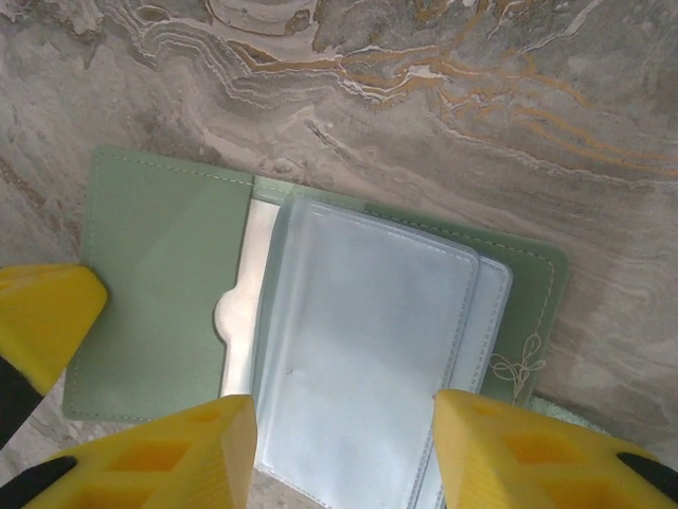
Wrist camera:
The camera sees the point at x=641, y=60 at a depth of 0.10 m.
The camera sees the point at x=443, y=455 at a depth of 0.09 m.
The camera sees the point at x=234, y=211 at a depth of 0.14 m.
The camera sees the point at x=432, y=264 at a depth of 0.12 m.
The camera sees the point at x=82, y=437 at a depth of 0.20 m.
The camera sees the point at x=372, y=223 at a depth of 0.12 m.
